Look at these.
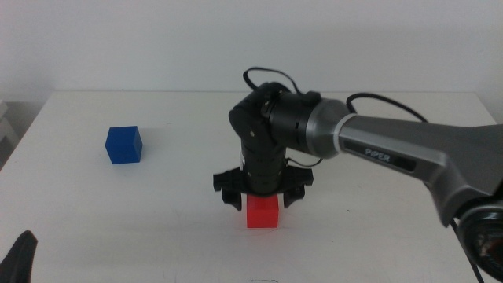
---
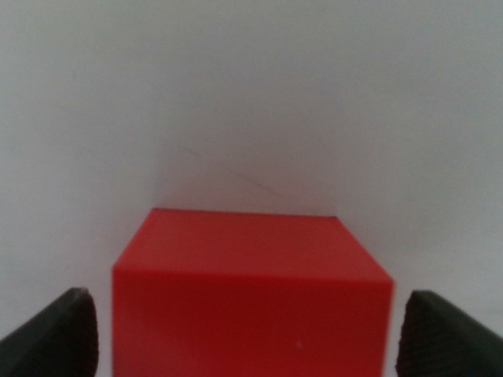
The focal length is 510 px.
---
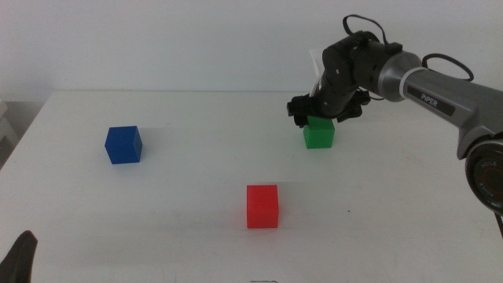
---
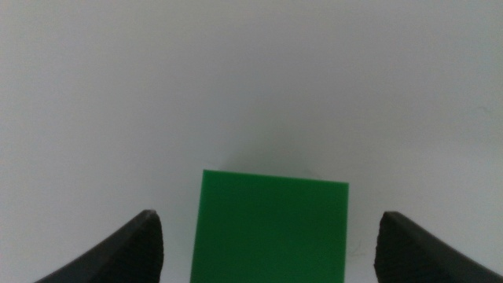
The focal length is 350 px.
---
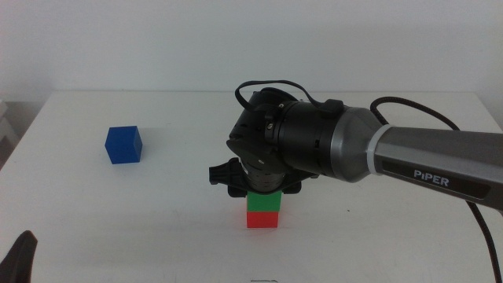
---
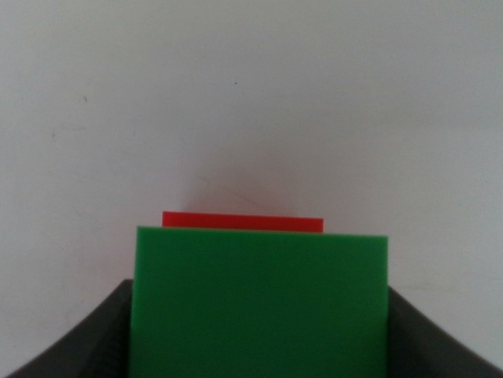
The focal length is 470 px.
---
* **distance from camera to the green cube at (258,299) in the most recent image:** 10.5 centimetres.
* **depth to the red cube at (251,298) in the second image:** 9.9 centimetres.
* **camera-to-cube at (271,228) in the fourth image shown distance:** 12.2 centimetres.
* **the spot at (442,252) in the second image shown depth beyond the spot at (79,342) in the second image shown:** 5.0 centimetres.
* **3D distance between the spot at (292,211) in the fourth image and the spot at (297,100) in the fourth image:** 6.5 centimetres.
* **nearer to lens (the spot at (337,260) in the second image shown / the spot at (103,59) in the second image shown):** The spot at (337,260) in the second image shown.
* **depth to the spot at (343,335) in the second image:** 10.4 centimetres.
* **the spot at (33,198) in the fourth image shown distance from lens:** 15.8 centimetres.
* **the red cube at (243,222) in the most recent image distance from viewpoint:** 19.4 centimetres.
